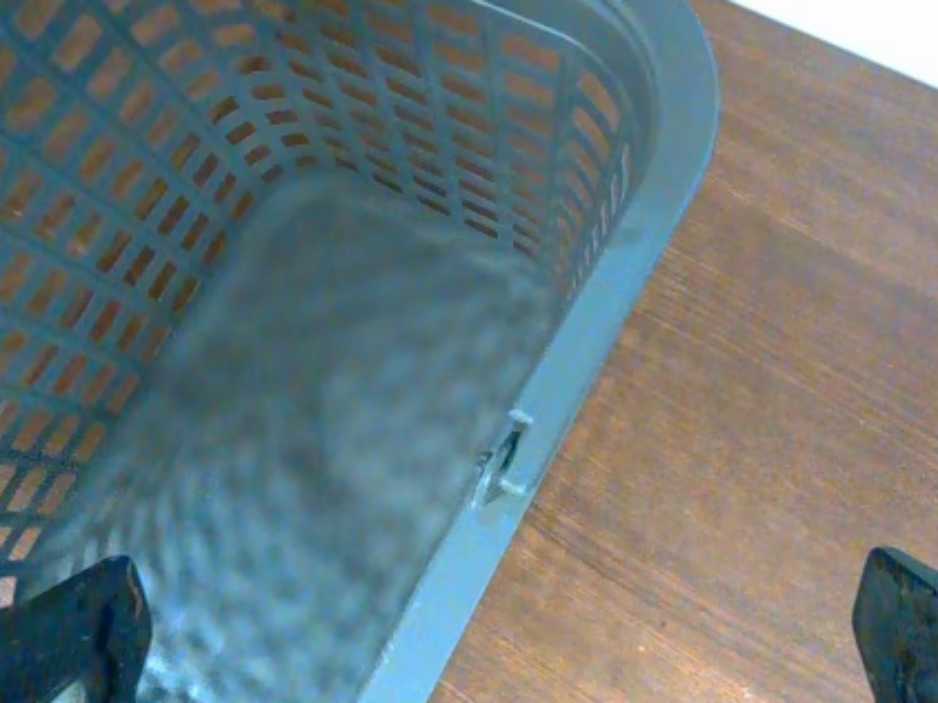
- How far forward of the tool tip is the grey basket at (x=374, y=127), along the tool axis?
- It's 14.1 inches.
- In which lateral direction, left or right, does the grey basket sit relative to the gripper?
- My answer: left.
